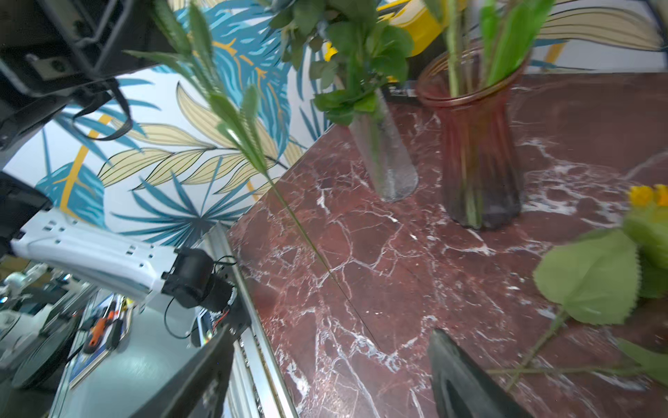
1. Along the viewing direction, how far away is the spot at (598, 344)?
0.232 m.
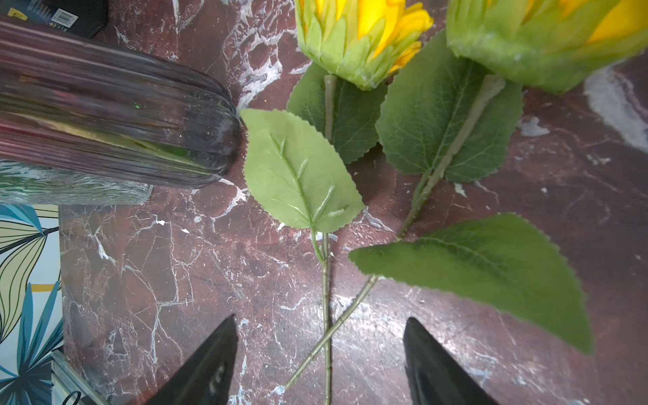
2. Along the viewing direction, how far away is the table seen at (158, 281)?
0.303 m.
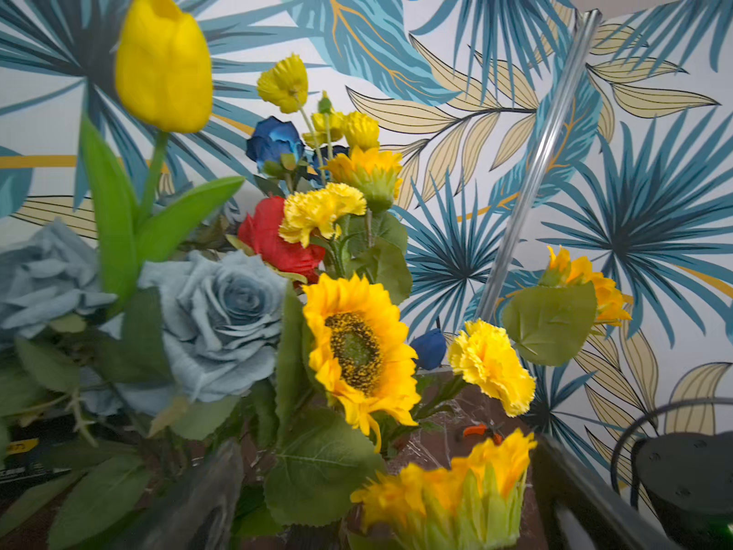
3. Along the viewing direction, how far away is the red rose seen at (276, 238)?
0.257 m.
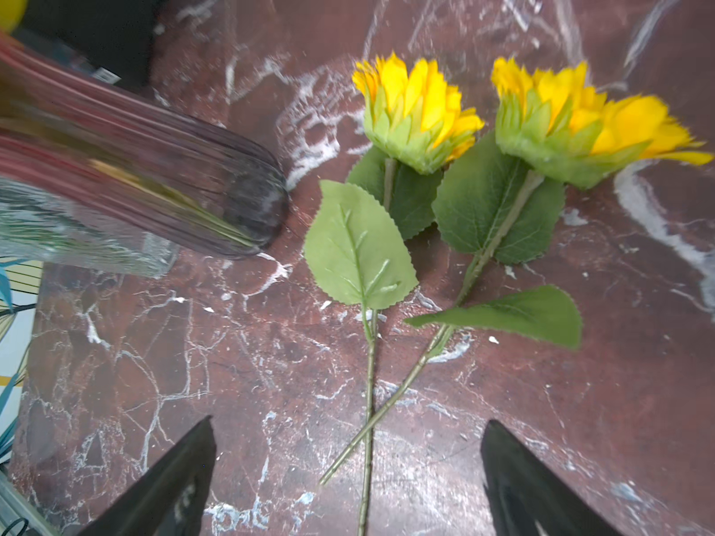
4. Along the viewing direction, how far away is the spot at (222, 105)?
0.338 m.
